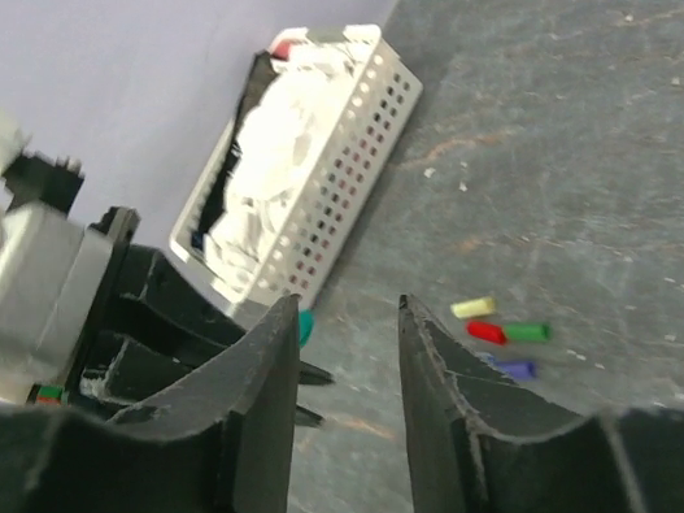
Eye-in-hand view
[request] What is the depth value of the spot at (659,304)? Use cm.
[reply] Estimated at 34.3 cm.
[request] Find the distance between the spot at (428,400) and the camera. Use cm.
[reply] Somewhere near 10.1 cm.
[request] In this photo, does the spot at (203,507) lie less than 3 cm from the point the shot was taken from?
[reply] no
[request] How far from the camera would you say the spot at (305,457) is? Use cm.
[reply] That's 50.6 cm.
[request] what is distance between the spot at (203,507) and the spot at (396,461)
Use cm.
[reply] Just about 40.1 cm.
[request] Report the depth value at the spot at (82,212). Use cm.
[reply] Approximately 62.2 cm.
